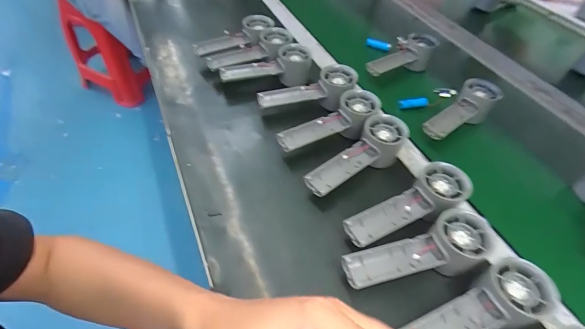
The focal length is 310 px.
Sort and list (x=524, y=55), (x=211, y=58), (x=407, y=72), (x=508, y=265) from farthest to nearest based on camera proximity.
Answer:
(x=524, y=55) → (x=407, y=72) → (x=211, y=58) → (x=508, y=265)

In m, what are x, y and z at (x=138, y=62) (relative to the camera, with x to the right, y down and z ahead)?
(-0.591, -0.392, 1.182)

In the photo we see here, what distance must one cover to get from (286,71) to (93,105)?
1306mm

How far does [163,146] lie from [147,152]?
100 mm

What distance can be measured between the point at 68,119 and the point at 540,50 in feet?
6.47

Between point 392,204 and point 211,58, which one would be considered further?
point 211,58

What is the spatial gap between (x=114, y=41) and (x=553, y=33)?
4.928ft

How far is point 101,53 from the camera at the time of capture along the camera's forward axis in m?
1.26

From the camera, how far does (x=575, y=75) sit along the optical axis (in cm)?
66.6

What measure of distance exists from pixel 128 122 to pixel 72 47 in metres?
0.38

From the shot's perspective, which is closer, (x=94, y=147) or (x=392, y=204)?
(x=392, y=204)

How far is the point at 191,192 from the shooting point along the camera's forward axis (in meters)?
0.39

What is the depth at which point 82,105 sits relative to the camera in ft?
4.80

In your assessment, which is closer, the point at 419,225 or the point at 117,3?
the point at 419,225

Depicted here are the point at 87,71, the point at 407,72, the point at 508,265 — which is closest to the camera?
the point at 508,265

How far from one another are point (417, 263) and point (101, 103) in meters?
1.55

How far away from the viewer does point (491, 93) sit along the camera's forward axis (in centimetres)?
51.6

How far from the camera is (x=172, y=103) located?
496 mm

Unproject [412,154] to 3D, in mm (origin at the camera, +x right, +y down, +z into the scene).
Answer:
(178, -15, 458)

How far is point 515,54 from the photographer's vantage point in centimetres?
111.5

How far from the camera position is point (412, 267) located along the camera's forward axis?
32.7 centimetres

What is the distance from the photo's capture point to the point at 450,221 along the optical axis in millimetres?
342

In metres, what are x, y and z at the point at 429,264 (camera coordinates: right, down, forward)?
(0.146, 0.107, 0.328)
